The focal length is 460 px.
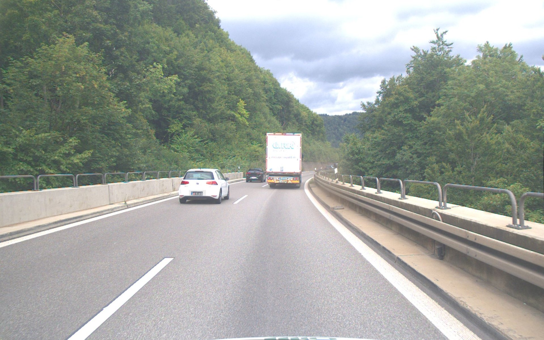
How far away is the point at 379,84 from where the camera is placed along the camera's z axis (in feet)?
260

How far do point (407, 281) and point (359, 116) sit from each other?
243 ft

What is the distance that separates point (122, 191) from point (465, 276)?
49.0 feet

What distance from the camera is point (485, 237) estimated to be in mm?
5480

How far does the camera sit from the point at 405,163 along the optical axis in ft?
160

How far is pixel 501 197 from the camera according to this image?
17209mm

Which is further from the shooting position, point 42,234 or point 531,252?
point 42,234

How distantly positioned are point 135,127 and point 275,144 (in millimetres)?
9953

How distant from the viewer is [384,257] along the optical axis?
7.93m

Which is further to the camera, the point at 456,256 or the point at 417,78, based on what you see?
the point at 417,78

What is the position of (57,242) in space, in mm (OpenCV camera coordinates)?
(-4409, 1438, 9223)

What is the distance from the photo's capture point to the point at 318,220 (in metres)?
13.6

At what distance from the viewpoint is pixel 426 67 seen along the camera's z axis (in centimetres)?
5626

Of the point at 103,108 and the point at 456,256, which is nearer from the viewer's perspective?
the point at 456,256

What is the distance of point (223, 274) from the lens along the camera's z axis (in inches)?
259

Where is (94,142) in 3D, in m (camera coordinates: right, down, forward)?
(-8.03, -1.06, 20.21)

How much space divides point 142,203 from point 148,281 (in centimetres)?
1298

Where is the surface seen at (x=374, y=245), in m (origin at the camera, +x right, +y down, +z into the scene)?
(1.97, 1.50, 9.19)

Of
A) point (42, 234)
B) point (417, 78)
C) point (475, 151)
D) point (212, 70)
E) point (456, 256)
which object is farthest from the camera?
point (212, 70)

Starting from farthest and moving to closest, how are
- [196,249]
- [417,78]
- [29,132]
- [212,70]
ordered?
[212,70], [417,78], [29,132], [196,249]

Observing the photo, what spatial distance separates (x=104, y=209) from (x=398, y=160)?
39.1m

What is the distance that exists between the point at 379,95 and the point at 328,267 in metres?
75.9

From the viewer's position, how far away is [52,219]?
1204 cm
